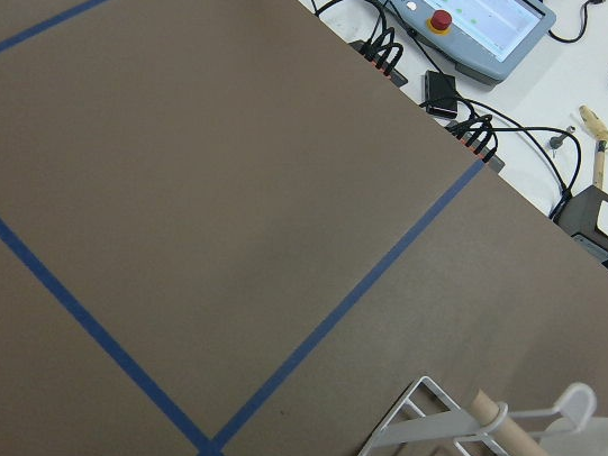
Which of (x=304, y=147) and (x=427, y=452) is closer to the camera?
(x=427, y=452)

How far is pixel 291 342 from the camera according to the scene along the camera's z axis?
437 mm

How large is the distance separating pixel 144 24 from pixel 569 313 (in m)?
0.524

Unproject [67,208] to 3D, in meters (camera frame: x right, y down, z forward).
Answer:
(-0.198, -0.017, 0.442)

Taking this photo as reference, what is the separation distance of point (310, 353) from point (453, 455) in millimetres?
142

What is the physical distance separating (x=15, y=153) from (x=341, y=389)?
1.120 feet

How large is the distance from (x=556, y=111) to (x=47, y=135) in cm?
69.7

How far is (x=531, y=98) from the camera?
77.9 cm

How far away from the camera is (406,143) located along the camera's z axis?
21.81 inches

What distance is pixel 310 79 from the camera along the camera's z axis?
56.1cm

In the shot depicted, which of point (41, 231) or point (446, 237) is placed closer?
point (41, 231)

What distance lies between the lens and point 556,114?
2.551 ft

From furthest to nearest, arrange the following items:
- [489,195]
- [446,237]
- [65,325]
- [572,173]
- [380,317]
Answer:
1. [572,173]
2. [489,195]
3. [446,237]
4. [380,317]
5. [65,325]

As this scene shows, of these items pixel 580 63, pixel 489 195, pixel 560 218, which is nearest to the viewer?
pixel 489 195

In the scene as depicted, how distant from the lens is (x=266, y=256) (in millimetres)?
464

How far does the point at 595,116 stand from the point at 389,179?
44.9 centimetres

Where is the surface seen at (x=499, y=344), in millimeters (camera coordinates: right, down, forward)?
(181, 108, 480)

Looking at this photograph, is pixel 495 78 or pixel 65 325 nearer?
pixel 65 325

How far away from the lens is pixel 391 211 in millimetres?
514

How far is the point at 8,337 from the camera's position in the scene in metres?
0.391

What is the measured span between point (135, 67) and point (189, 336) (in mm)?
273

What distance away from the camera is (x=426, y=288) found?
48.7 centimetres

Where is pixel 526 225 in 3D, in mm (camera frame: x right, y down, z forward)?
(236, -3, 545)
